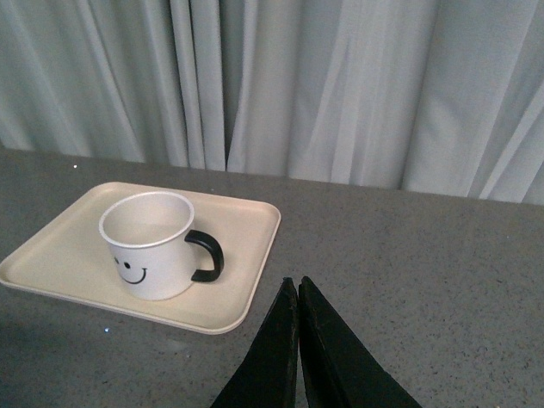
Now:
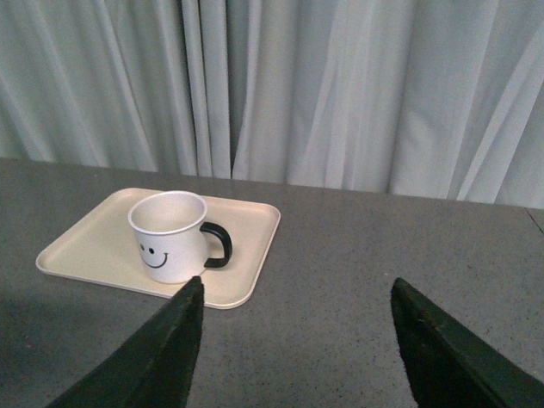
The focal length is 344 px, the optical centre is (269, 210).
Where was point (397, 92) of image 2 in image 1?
[417, 75]
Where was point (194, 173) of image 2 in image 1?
[184, 164]
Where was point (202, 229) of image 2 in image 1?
[188, 239]
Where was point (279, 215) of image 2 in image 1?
[279, 216]
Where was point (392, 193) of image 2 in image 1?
[406, 188]
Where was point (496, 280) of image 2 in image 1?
[531, 298]
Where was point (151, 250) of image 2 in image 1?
[127, 265]
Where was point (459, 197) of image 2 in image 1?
[482, 195]
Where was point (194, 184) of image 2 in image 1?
[184, 177]
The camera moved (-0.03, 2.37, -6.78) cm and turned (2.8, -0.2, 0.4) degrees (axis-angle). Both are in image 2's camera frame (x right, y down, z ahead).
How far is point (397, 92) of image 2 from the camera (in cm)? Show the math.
In image 1: (417, 75)
Lens distortion: small
Without the rotation = (417, 75) rotated by (-2.8, 0.2, -0.4) degrees = (415, 93)
Parallax in x = 415 - 397 = 18 px
Pixels from centre = 415 - 269 = 146 px
Depth = (focal length * move right - pixels from centre * move ahead) / parallax = (344 * (-0.03) - 146 * (-6.78)) / 18 = (-10.32 - (-989.88)) / 18 = 979.56 / 18 = 54.4 cm
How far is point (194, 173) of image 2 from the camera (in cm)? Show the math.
In image 1: (184, 164)
Lens distortion: small
Without the rotation = (184, 164) rotated by (-2.8, 0.2, -0.4) degrees = (185, 182)
Parallax in x = 185 - 194 = -9 px, too small to triangulate
Estimated depth: about 69.2 cm
